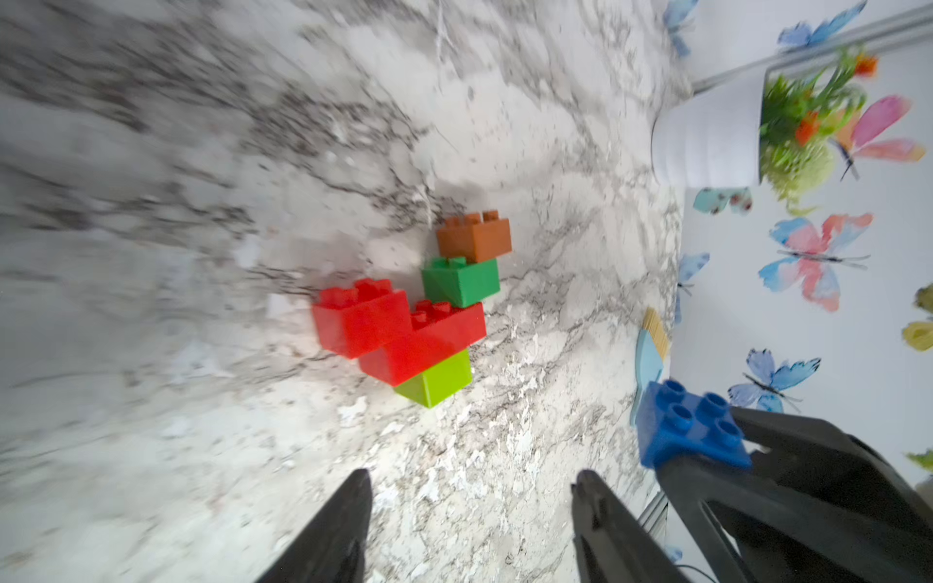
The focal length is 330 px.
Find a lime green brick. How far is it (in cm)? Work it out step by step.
Position in the image: (448, 375)
Endpoints: (410, 399), (470, 366)
Size in the image = √((470 - 410)² + (399 - 366)²) = 68 px
True size ≈ 3.5 cm
Depth = focal length × true size / size in the image = 330 × 3.5 / 68 = 17.0 cm
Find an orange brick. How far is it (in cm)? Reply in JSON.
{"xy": [474, 237], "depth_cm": 17.4}
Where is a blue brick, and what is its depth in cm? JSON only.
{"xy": [682, 421], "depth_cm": 12.0}
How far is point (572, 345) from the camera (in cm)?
33.0
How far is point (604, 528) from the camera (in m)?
0.068
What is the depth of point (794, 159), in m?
0.373
